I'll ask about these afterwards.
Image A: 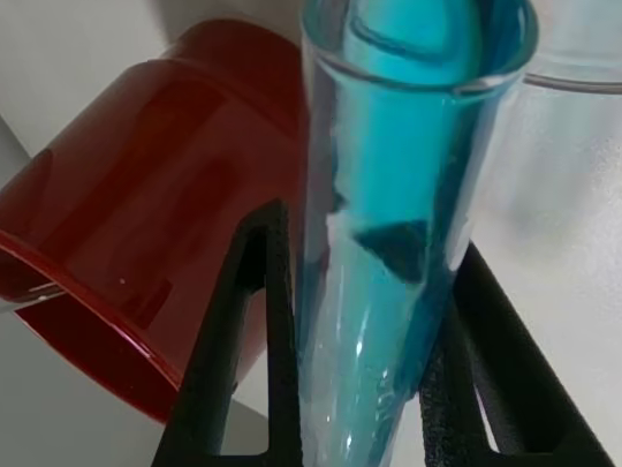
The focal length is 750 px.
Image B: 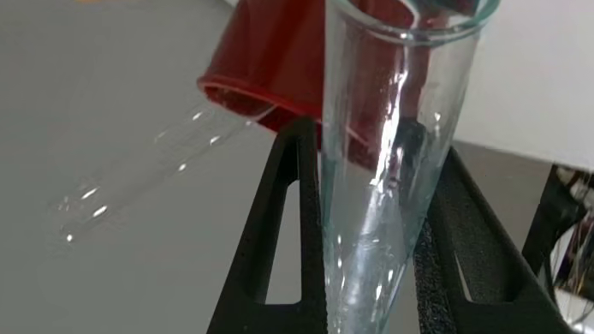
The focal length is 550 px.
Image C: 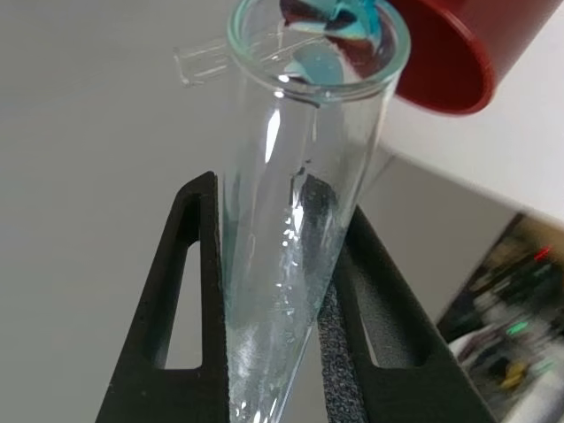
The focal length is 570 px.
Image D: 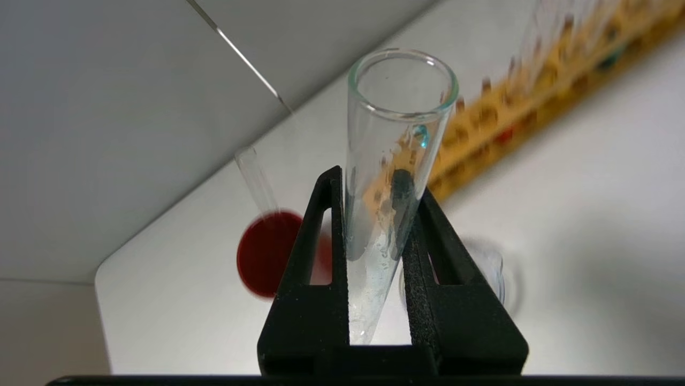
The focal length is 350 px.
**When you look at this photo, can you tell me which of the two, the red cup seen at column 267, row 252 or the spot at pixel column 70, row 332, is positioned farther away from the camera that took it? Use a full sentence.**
Of the red cup seen at column 267, row 252 and the spot at pixel column 70, row 332, the one with the larger depth is the spot at pixel column 70, row 332.

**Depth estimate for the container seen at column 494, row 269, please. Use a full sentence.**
The depth of the container seen at column 494, row 269 is 0.333 m.

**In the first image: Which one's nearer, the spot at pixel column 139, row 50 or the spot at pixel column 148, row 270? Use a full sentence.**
Looking at the spot at pixel column 139, row 50 and the spot at pixel column 148, row 270, what sits nearer the lens is the spot at pixel column 148, row 270.

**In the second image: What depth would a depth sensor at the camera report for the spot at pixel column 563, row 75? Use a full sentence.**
From where the picture was taken, the spot at pixel column 563, row 75 is about 0.281 m away.

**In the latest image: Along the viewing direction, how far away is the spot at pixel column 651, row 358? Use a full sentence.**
The spot at pixel column 651, row 358 appears at a camera distance of 0.274 m.

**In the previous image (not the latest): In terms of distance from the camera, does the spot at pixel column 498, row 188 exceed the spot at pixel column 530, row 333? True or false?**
false

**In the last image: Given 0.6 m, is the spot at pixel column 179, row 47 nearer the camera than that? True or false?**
true

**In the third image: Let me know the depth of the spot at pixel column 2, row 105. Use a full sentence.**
The spot at pixel column 2, row 105 is at a depth of 0.335 m.

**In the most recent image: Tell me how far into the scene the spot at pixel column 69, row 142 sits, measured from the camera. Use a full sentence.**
The depth of the spot at pixel column 69, row 142 is 0.352 m.

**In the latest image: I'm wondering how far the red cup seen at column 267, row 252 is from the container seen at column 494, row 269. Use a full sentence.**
As the crow flies, the container seen at column 494, row 269 to the red cup seen at column 267, row 252 is 0.229 m.

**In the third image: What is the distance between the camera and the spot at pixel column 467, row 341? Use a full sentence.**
The distance between the lens and the spot at pixel column 467, row 341 is 2.498 m.

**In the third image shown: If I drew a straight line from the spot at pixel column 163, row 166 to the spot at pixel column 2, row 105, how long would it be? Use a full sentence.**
Measured in 3D, the distance from the spot at pixel column 163, row 166 to the spot at pixel column 2, row 105 is 0.138 m.

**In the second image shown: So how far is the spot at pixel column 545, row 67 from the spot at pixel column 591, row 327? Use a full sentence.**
Measured in 3D, the distance from the spot at pixel column 545, row 67 to the spot at pixel column 591, row 327 is 2.305 m.

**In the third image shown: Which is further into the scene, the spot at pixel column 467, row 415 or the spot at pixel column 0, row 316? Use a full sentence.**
Of the spot at pixel column 467, row 415 and the spot at pixel column 0, row 316, the one farther from the camera is the spot at pixel column 0, row 316.

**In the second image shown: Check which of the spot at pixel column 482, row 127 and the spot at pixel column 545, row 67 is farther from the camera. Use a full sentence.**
Comparing how far the spot at pixel column 482, row 127 and the spot at pixel column 545, row 67 are from the camera, the farther is the spot at pixel column 482, row 127.

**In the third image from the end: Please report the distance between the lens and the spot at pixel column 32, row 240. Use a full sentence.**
The spot at pixel column 32, row 240 has a depth from the camera of 0.354 m.

